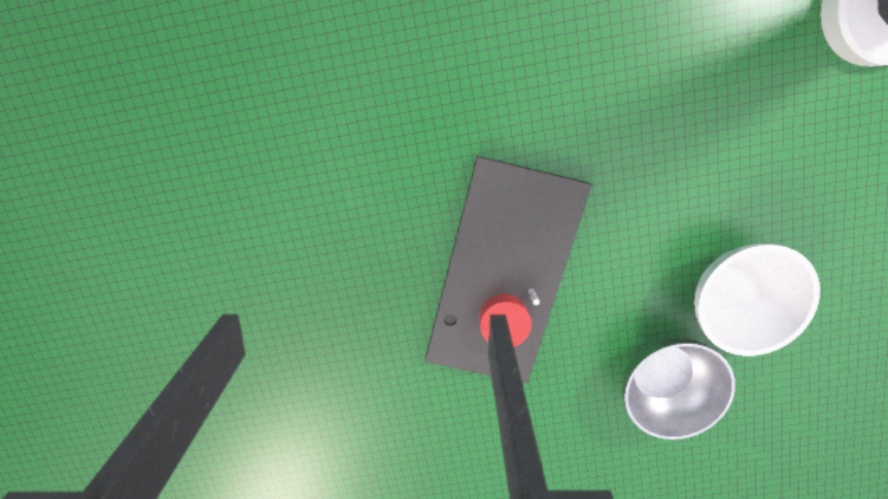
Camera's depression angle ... 73 degrees
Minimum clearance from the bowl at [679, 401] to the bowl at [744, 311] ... 5 millimetres
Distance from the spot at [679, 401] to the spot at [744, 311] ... 98 millimetres
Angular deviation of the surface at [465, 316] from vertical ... 90 degrees
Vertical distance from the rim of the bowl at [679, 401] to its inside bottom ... 32 millimetres
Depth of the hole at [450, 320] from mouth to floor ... 5 millimetres
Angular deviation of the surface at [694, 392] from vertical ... 47 degrees
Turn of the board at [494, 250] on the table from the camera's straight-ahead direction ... 13 degrees
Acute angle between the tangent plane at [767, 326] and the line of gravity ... 30 degrees
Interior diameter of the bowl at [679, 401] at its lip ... 85 millimetres
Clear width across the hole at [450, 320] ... 11 millimetres
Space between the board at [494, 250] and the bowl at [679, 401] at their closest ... 74 millimetres
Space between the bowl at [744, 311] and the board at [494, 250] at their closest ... 102 millimetres
